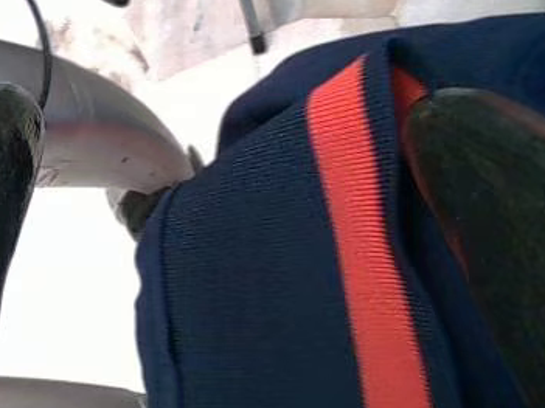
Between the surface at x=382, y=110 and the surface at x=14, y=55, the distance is 31.6 cm.
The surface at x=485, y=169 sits 8.5 cm from the camera.
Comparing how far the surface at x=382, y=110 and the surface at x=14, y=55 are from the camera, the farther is the surface at x=14, y=55.
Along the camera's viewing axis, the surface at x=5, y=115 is 8.2 cm out.
